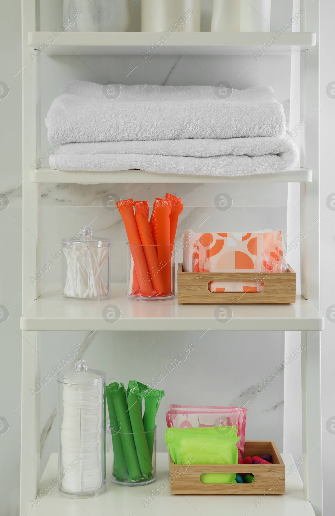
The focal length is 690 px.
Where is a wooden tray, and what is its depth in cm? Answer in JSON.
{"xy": [204, 296], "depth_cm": 99.6}
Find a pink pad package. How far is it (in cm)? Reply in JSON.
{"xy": [208, 418], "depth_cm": 104.8}
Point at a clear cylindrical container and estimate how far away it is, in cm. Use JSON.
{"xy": [81, 431], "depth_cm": 98.8}
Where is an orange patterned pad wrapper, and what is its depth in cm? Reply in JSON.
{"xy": [233, 252], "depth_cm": 99.7}
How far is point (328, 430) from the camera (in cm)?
119.4
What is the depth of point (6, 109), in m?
1.12
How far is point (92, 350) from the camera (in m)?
1.16
